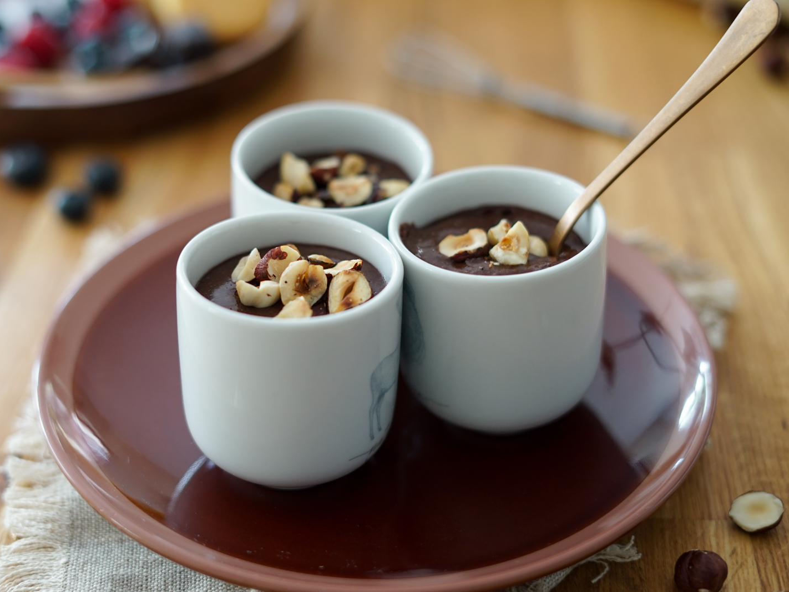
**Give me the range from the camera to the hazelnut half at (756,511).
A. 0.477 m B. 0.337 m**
B. 0.337 m

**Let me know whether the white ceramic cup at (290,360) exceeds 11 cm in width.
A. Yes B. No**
B. No

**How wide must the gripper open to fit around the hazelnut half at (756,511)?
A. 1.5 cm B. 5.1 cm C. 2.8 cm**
A. 1.5 cm

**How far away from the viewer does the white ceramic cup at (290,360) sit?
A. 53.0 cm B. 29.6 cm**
B. 29.6 cm

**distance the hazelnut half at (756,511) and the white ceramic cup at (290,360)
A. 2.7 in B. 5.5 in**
B. 5.5 in

